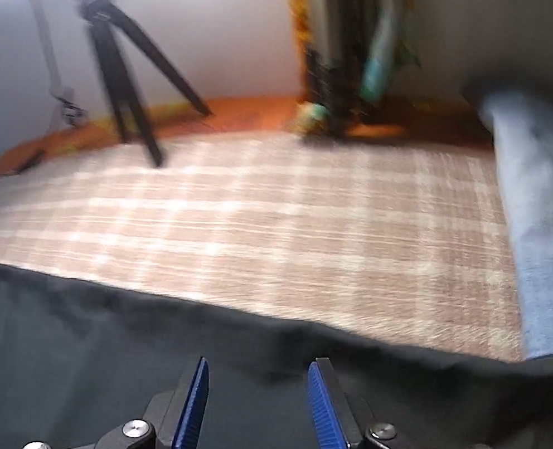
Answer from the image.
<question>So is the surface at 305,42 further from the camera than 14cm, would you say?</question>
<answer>yes</answer>
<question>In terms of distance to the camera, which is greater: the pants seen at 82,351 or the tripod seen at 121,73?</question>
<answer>The tripod, it's more distant.</answer>
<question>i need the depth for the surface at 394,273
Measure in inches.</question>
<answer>It's 7.8in away.</answer>
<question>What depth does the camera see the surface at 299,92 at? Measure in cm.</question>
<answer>It's about 35.0cm away.</answer>
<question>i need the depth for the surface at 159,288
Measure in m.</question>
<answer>Maybe 0.228m.</answer>
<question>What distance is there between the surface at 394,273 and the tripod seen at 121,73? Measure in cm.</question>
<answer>I get 28.0cm.</answer>
